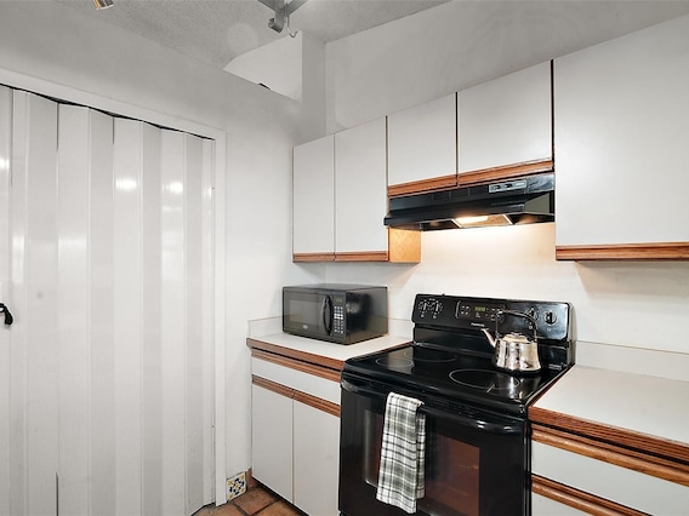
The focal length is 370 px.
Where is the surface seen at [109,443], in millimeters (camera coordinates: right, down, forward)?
(-1084, 861, 1742)

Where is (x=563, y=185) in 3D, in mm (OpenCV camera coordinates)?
(839, -276, 1426)

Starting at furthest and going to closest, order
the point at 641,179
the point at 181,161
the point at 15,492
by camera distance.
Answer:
the point at 181,161 > the point at 15,492 > the point at 641,179

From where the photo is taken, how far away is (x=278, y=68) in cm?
268

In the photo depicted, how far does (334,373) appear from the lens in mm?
1751

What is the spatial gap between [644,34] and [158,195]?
2.10 m

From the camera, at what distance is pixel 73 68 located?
1630 millimetres

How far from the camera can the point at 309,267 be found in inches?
105

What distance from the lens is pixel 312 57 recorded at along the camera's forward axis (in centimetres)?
266

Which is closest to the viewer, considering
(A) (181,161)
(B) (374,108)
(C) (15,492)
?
(C) (15,492)

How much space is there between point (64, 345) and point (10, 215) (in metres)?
0.57

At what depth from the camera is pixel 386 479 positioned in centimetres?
139

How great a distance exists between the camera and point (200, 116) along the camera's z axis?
2053 millimetres

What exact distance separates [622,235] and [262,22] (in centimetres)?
232

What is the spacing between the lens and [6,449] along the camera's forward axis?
1.47 m

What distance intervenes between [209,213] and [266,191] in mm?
413

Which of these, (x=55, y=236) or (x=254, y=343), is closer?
(x=55, y=236)

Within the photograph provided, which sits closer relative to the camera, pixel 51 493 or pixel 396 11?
pixel 51 493

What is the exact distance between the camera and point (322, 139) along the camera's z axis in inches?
90.2

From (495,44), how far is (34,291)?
2453 millimetres

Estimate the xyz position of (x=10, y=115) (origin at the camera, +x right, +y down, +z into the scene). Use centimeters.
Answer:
(-131, -56, 149)

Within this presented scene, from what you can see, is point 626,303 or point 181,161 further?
point 181,161

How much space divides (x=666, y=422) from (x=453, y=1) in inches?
87.3
